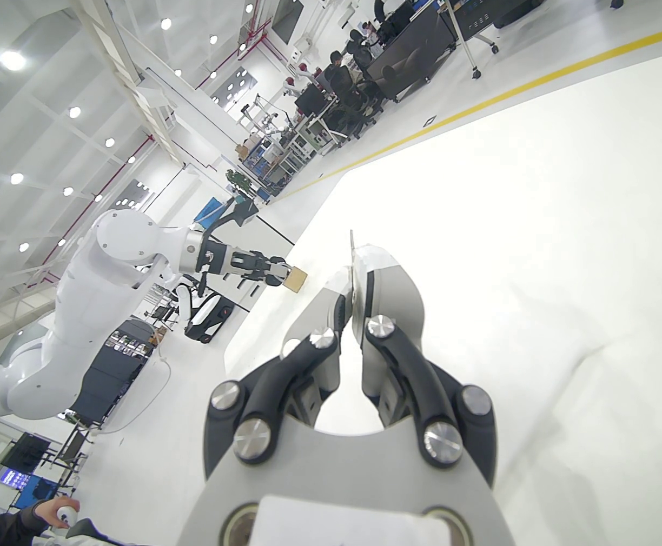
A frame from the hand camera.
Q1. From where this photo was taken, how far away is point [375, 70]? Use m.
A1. 3.634

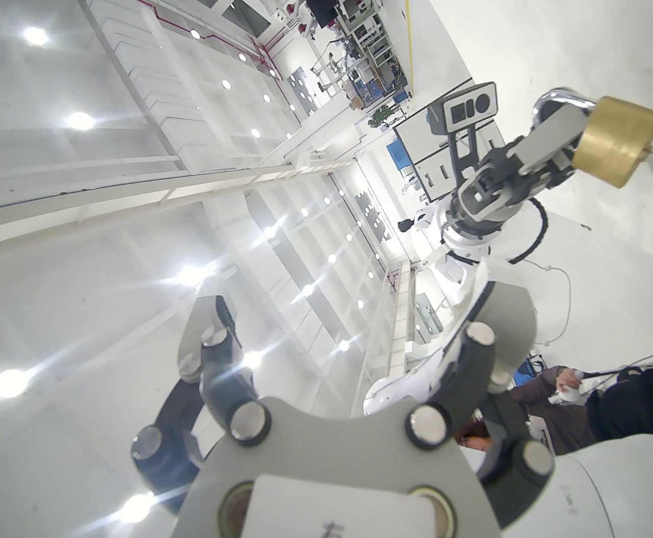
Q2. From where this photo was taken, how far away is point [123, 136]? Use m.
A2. 2.883

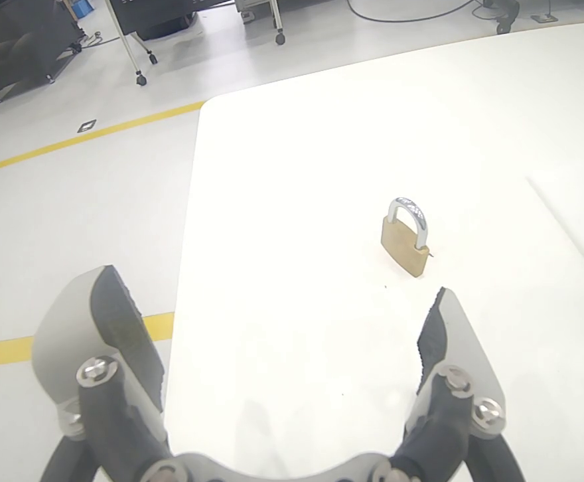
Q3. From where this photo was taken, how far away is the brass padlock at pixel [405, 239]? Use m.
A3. 0.242

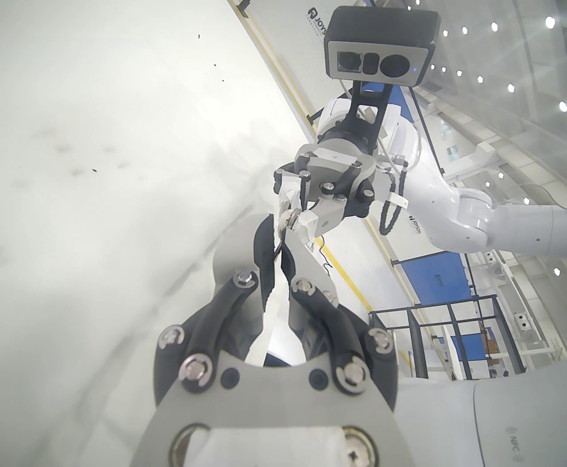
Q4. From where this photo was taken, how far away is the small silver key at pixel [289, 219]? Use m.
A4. 0.136

